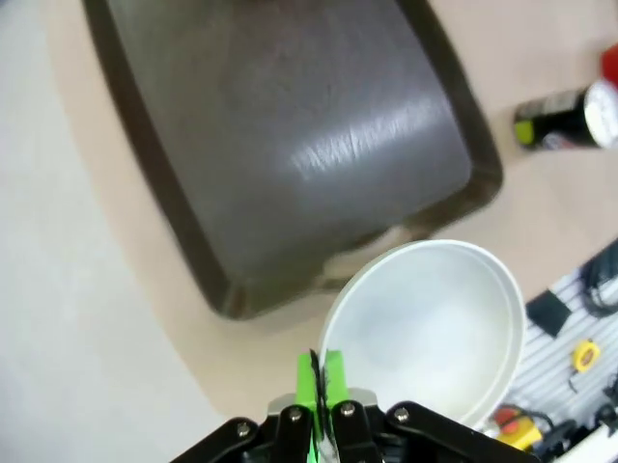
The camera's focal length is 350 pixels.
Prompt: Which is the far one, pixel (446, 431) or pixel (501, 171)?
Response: Pixel (501, 171)

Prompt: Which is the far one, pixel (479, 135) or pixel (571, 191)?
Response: Pixel (571, 191)

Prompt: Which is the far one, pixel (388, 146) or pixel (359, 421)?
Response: Pixel (388, 146)

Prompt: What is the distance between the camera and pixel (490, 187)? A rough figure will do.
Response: 12 inches

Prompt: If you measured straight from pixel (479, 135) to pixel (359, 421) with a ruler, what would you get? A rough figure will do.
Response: 11 inches

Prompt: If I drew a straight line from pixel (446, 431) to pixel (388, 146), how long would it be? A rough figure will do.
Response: 10 inches

